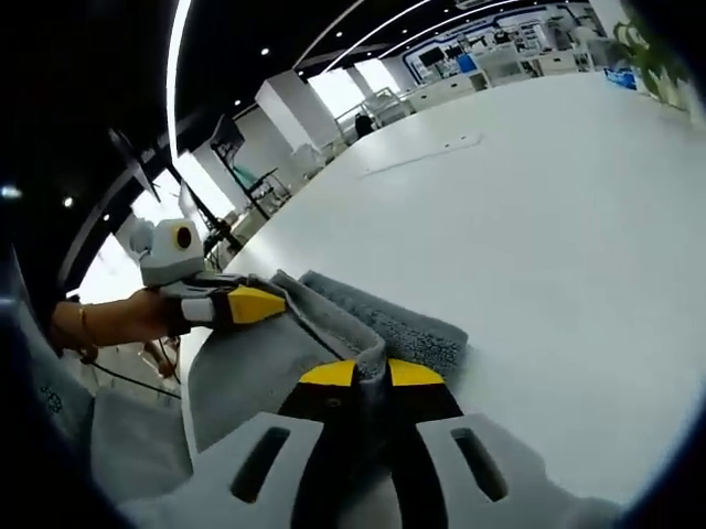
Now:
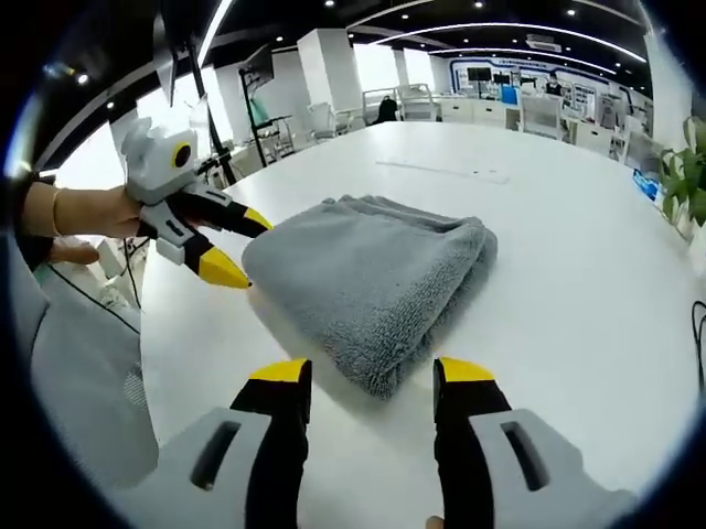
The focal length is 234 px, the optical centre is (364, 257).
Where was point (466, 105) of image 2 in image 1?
[432, 90]
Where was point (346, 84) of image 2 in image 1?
[317, 118]
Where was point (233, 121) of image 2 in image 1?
[228, 193]
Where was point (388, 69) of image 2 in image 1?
[349, 89]
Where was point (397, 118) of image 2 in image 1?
[374, 129]
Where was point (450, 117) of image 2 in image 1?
[422, 107]
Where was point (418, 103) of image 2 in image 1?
[389, 107]
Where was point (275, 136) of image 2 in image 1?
[270, 192]
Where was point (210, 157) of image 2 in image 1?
[209, 234]
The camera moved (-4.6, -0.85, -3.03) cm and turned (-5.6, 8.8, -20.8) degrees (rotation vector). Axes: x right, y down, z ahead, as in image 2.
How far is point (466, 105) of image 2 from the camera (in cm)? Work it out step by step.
In image 1: (432, 90)
Lens distortion: too large to triangulate
Estimated depth ≈ 204.4 cm
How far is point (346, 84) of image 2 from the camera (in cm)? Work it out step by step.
In image 1: (317, 118)
Lens distortion: too large to triangulate
Estimated depth ≈ 367.7 cm
